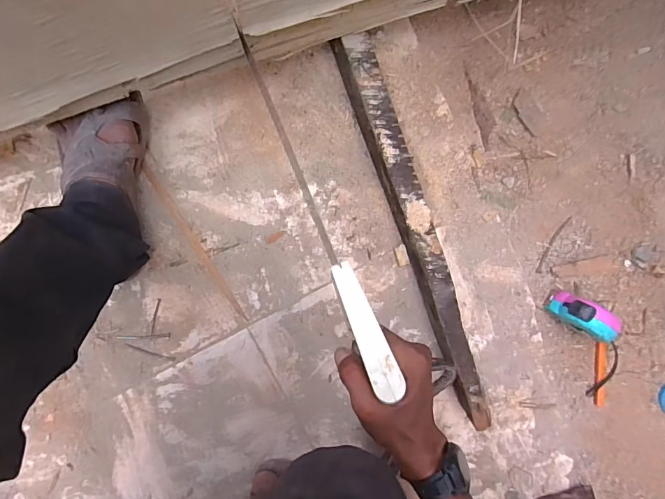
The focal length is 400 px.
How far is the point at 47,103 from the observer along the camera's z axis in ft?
1.231

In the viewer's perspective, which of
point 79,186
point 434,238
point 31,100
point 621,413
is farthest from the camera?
point 621,413

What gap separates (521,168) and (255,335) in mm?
453

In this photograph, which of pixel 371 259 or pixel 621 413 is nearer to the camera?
pixel 371 259

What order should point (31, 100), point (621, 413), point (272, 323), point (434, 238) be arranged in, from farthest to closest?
point (621, 413) → point (272, 323) → point (434, 238) → point (31, 100)

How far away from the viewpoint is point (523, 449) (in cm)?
61.5

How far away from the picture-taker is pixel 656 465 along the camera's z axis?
2.118ft

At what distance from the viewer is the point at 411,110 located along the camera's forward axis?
0.559 m

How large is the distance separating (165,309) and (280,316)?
15.9cm

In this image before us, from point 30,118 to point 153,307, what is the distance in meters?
0.266

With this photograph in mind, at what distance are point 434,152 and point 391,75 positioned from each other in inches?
4.83

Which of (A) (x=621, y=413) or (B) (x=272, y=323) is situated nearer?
(B) (x=272, y=323)

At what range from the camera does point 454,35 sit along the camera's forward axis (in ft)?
1.830

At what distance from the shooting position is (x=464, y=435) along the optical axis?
60.0cm

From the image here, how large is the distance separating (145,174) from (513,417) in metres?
0.640

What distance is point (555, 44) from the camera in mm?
579

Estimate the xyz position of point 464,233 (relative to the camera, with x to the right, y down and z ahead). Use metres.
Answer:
(0.189, -0.024, 0.578)

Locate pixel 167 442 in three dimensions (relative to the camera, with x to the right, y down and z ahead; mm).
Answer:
(-235, 274, 555)

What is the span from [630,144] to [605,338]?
0.959 feet

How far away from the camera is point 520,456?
0.615 m

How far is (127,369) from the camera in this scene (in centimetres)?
54.0

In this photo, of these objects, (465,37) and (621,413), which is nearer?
(465,37)

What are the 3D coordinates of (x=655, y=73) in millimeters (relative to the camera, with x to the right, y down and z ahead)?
(473, -259, 595)
